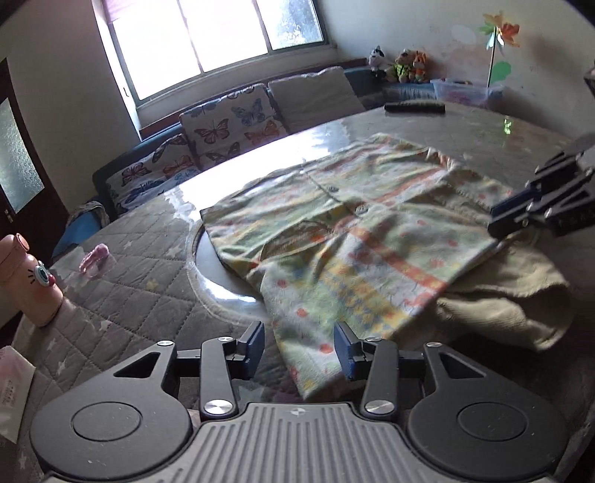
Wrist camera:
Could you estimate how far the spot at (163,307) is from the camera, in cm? Approximately 25.9 cm
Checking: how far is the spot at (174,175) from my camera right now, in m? Approximately 1.538 m
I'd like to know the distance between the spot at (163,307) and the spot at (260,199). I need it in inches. Approximately 8.0 in
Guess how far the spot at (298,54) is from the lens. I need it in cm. Approximately 224.3 cm
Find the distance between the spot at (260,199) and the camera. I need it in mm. Approximately 385 mm
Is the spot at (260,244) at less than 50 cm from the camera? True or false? True
